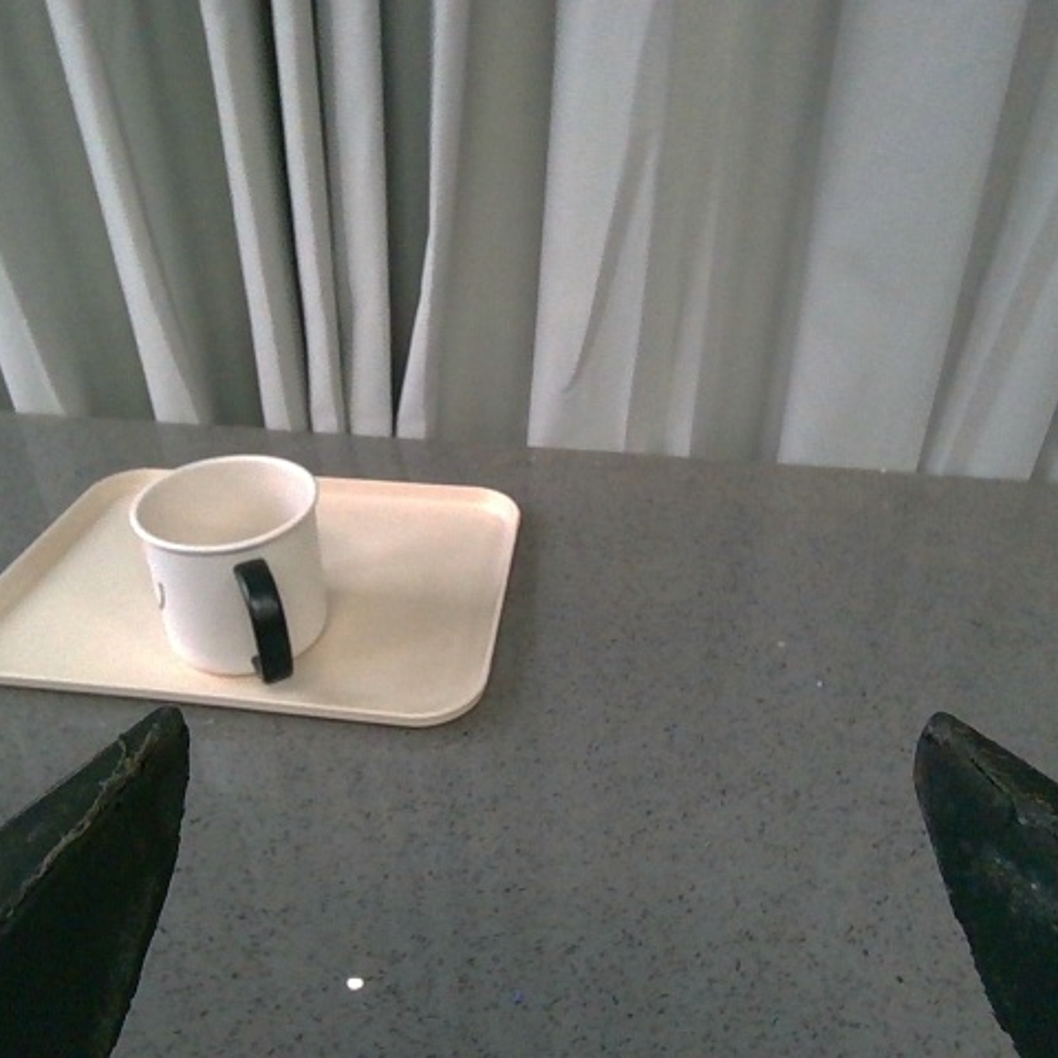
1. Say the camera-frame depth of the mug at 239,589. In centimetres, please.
42.9 centimetres
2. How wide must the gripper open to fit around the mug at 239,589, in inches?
3.3 inches
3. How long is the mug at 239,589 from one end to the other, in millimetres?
119 millimetres
